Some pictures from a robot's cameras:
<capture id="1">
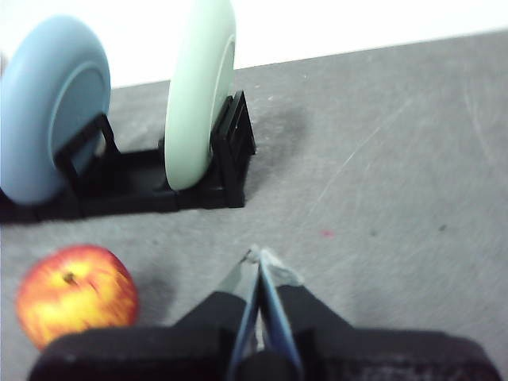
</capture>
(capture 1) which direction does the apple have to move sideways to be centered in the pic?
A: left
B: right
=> B
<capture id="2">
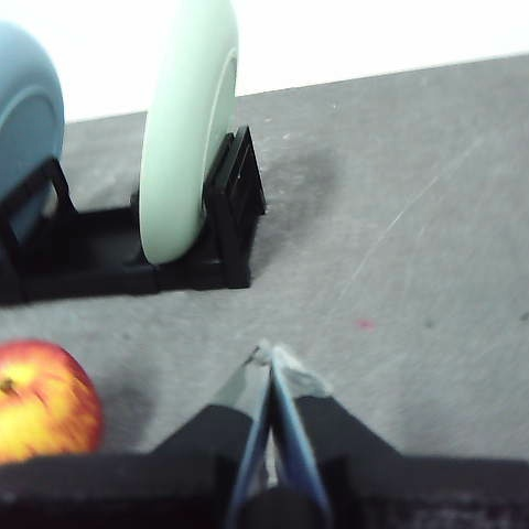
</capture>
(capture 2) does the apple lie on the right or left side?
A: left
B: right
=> A
